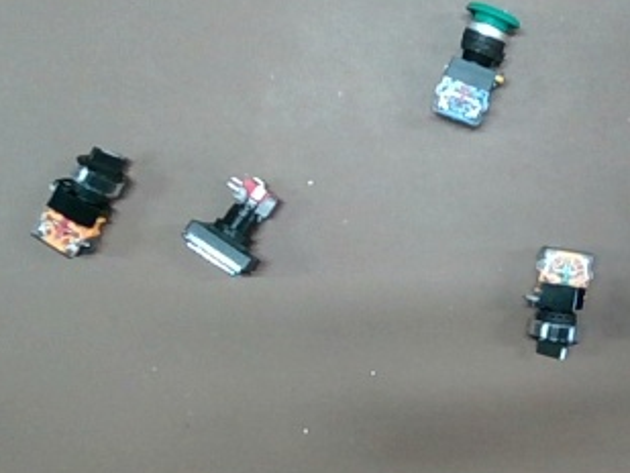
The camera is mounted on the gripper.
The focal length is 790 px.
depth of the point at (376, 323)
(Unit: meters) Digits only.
0.572
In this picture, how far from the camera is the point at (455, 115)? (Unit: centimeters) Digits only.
53.3
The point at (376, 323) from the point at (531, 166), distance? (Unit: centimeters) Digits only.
15.8
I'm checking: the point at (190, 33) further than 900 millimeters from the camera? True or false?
False
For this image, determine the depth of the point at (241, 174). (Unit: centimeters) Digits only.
58.3
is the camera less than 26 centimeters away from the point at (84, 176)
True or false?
False
